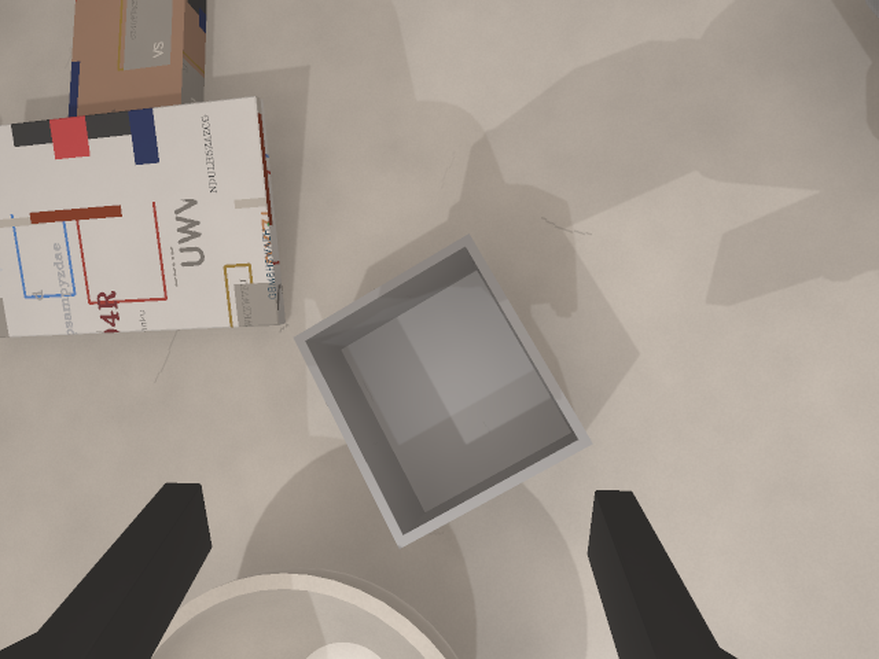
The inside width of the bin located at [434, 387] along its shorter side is 6 centimetres.
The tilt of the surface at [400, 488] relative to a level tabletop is 90 deg.
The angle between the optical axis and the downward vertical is 12 deg.
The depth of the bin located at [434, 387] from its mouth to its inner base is 3 centimetres.
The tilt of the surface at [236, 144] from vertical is 75 deg.
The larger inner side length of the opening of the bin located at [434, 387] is 7 centimetres.
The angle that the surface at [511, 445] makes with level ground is 0 deg.
